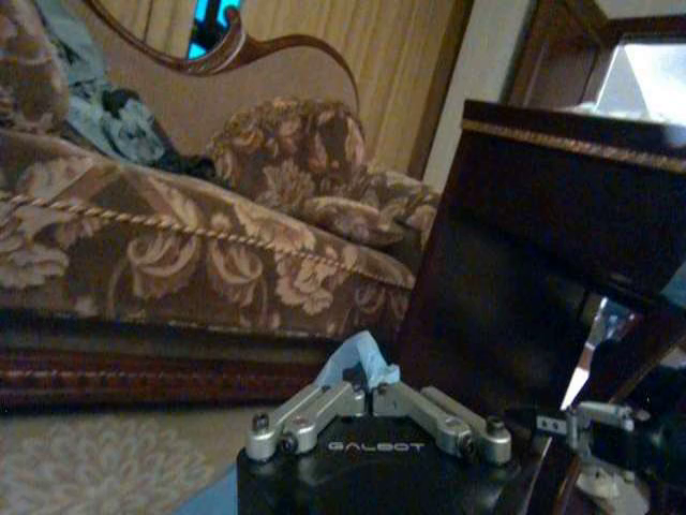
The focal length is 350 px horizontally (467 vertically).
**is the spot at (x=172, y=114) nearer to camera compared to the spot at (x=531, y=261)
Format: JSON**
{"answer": false}

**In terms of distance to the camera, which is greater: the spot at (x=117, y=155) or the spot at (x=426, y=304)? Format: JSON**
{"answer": "spot at (x=117, y=155)"}

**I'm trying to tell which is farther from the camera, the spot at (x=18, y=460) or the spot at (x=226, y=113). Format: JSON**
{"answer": "spot at (x=226, y=113)"}

